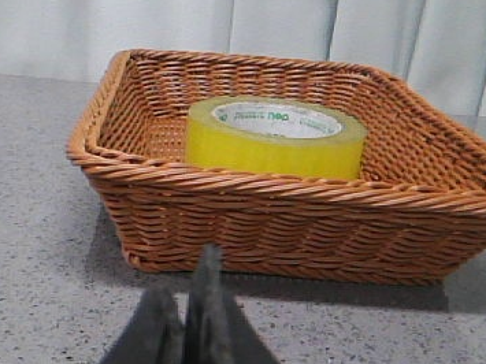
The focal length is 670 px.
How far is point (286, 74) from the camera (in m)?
0.62
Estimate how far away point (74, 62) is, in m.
0.78
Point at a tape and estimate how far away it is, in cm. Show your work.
Position in the image: (245, 133)
Edges: (188, 128), (363, 143)
Size in the image = √((363 - 188)² + (143 - 128)²) = 176 px
Real size ≈ 10.4 cm
Distance = focal length × real size / size in the image = 670 × 10.4 / 176 = 39.6 cm
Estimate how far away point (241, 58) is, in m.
0.61
